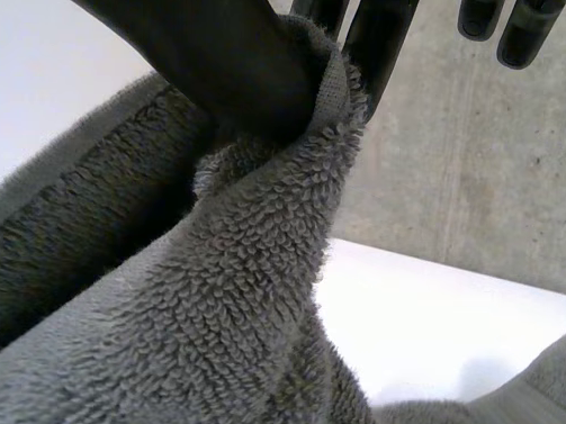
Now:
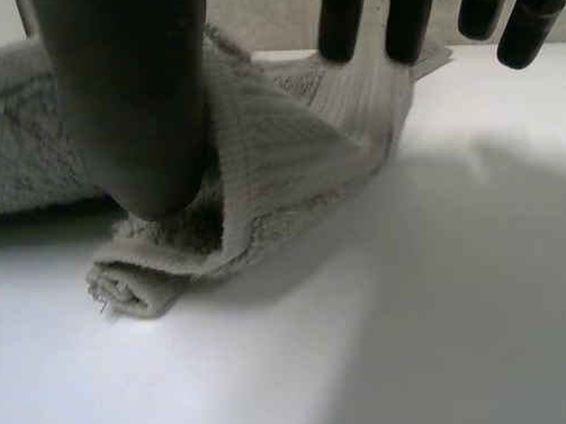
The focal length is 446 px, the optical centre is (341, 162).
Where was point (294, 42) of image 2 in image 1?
[423, 249]
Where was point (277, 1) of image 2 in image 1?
[414, 202]
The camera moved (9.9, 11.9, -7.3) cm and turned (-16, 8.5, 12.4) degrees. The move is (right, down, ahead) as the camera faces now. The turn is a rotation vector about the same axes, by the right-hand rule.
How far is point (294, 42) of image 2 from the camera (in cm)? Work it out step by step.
Match in image 1: (423, 249)
Lens distortion: small
Corrected for the turn = (423, 249) rotated by (16, -8.5, -12.4) degrees = (358, 112)
Disparity in y = 112 - 42 = 70 px
Pixels from centre = 112 - 162 = -50 px
Depth = (focal length × move down - pixels from centre × move ahead) / disparity = (446 × 11.9 - (-50) × (-7.3)) / 70 = (5307.4 - 365) / 70 = 4942.4 / 70 = 70.6 cm
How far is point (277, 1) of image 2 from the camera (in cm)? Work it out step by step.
Match in image 1: (414, 202)
Lens distortion: small
Corrected for the turn = (414, 202) rotated by (16, -8.5, -12.4) degrees = (341, 68)
Disparity in y = 68 - 1 = 67 px
Pixels from centre = 68 - 162 = -94 px
Depth = (focal length × move down - pixels from centre × move ahead) / disparity = (446 × 11.9 - (-94) × (-7.3)) / 67 = (5307.4 - 686.2) / 67 = 4621.2 / 67 = 69.0 cm
